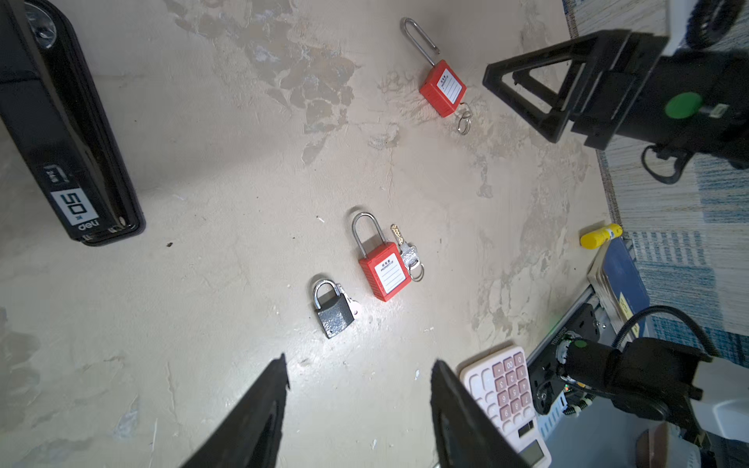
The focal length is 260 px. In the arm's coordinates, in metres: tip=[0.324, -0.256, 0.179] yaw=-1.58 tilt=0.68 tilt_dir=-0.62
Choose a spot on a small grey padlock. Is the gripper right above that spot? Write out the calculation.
Small grey padlock: at (334, 312)
Where the gripper would land: (282, 297)
Gap right in the picture: about 0.046 m
Gap up in the picture: about -0.016 m
Picture right, in the arm's axes = (cos(yaw), sin(yaw)) = (cos(-1.58), sin(-1.58)) = (-0.009, -1.000)
Picture up, in the arm's axes = (-sin(yaw), cos(yaw)) = (1.000, -0.009)
Move = gap right * picture right + gap up * picture up = 0.046 * (-0.009, -1.000) + (-0.016) * (1.000, -0.009) = (-0.016, -0.046) m
Goal = tip + move = (0.324, -0.256) + (-0.016, -0.046) = (0.308, -0.302) m
Length of the move = sqrt((-0.016)^2 + (-0.046)^2) = 0.049 m
Lined up (within 0.02 m)? 0.049 >= 0.02, so no
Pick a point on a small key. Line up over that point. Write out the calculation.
Small key: at (409, 254)
Where the gripper would land: (282, 297)
Gap right in the picture: about 0.144 m
Gap up in the picture: about 0.035 m
Picture right, in the arm's axes = (cos(yaw), sin(yaw)) = (cos(-1.58), sin(-1.58)) = (-0.009, -1.000)
Picture up, in the arm's axes = (-sin(yaw), cos(yaw)) = (1.000, -0.009)
Move = gap right * picture right + gap up * picture up = 0.144 * (-0.009, -1.000) + 0.035 * (1.000, -0.009) = (0.034, -0.144) m
Goal = tip + move = (0.324, -0.256) + (0.034, -0.144) = (0.358, -0.400) m
Length of the move = sqrt(0.034^2 + (-0.144)^2) = 0.148 m
Already lined up (within 0.02 m)? 0.148 >= 0.02, so no
